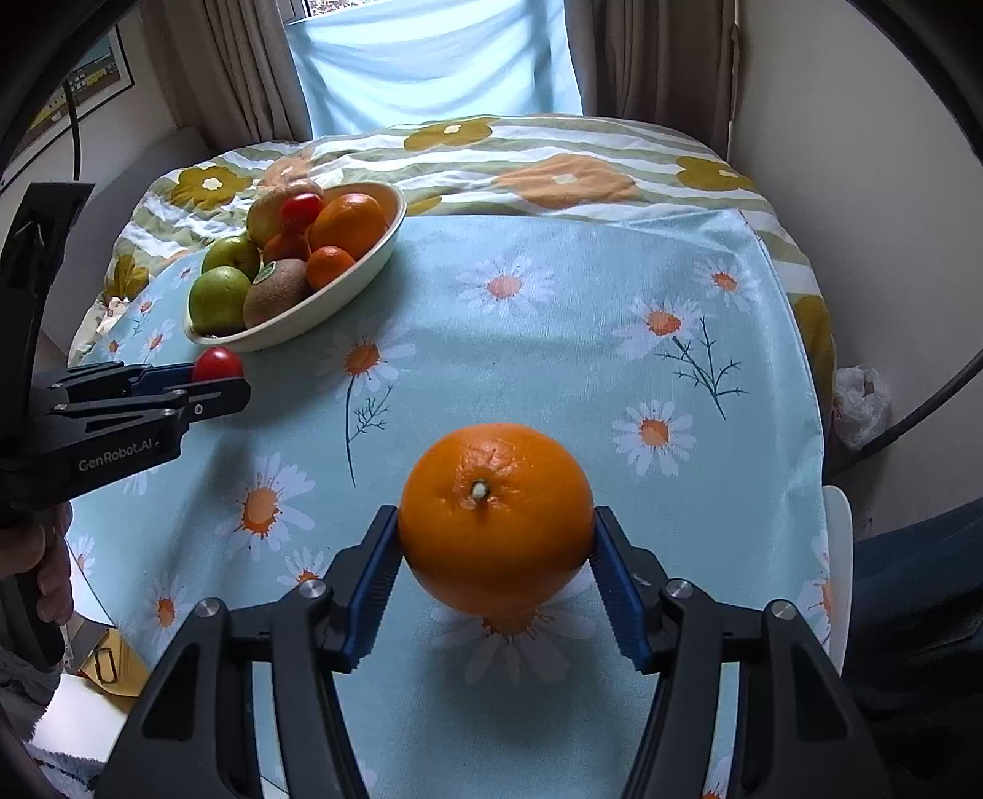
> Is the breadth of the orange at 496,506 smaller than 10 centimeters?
Yes
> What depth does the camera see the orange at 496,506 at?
About 9.3 centimeters from the camera.
